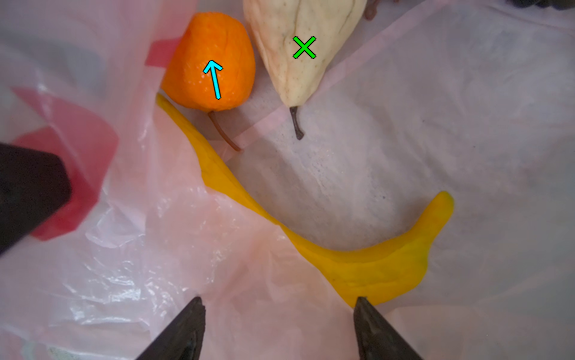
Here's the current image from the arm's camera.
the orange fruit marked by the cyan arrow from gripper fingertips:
120 millimetres.
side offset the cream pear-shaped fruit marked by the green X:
17 millimetres to the right.
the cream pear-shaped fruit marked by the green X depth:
111 millimetres.
